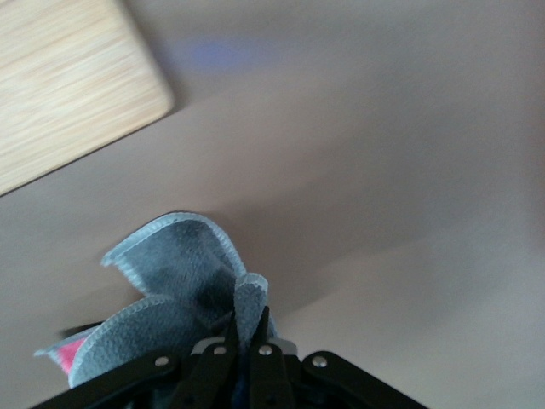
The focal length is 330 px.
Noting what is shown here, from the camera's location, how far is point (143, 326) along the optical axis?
136 mm

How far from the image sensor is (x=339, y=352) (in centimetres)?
23.5

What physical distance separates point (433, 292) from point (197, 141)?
186mm

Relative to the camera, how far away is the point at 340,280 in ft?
0.681

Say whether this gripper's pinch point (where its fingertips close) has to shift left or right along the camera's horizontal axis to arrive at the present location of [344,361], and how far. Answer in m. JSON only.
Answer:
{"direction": "right", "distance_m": 0.034}

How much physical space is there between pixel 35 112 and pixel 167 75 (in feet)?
0.175

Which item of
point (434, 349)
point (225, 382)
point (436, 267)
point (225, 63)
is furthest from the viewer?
point (434, 349)

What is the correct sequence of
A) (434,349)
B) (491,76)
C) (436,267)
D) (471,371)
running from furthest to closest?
(471,371) > (434,349) > (436,267) > (491,76)

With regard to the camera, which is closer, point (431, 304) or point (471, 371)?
point (431, 304)

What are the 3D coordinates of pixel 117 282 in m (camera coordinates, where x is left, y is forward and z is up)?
(0.087, 0.180, -0.042)

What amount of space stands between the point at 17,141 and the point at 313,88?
0.128 meters

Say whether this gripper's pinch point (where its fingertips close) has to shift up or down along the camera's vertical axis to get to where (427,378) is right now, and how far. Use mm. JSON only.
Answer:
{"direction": "down", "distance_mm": 82}

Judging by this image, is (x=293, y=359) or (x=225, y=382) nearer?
(x=225, y=382)

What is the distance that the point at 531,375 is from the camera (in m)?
0.291

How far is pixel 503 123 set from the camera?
0.595ft

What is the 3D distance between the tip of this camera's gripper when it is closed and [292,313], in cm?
5.4

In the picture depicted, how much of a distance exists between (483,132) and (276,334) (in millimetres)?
171

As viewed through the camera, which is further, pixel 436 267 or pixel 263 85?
pixel 436 267

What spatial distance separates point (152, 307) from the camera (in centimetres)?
13.8

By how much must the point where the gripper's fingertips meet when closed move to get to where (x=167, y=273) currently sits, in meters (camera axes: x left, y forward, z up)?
(0.045, 0.007, 0.024)

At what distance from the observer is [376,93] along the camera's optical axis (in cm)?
16.2

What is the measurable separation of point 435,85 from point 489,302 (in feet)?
0.563

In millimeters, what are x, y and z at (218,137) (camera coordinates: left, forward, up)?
(27, 158, 33)

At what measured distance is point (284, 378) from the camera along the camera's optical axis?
0.318ft

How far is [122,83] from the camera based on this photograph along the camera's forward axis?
0.429ft

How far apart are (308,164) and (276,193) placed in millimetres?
23

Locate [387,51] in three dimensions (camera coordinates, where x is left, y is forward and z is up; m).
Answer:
(-0.053, 0.155, 0.073)
